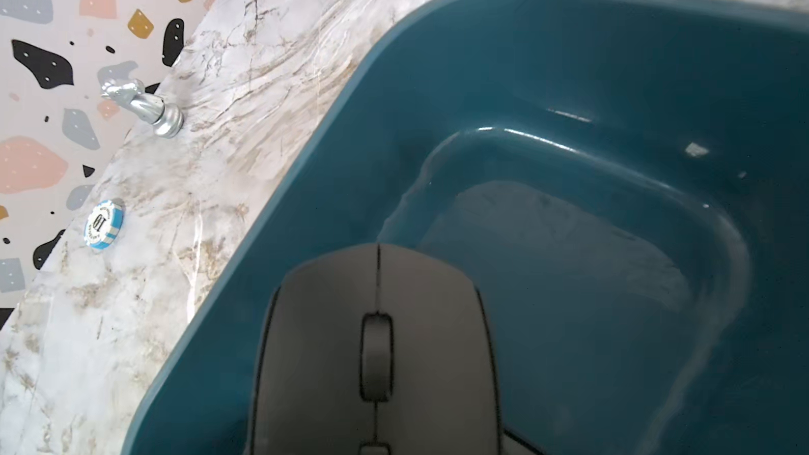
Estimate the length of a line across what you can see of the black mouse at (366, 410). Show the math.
Physical size ≈ 5.1 cm
Edge pixels: (253, 410), (498, 410)
Size in the image = 498 − 253 = 245 px
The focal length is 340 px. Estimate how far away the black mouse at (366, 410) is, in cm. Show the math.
Distance from the camera = focal length × physical size / size in the image = 340 × 5.1 / 245 = 7.1 cm
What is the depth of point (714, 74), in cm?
9.9
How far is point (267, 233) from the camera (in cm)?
13.4
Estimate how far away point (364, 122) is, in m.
0.141
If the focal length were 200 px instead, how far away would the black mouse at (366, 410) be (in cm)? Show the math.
Distance from the camera = focal length × physical size / size in the image = 200 × 5.1 / 245 = 4.2 cm
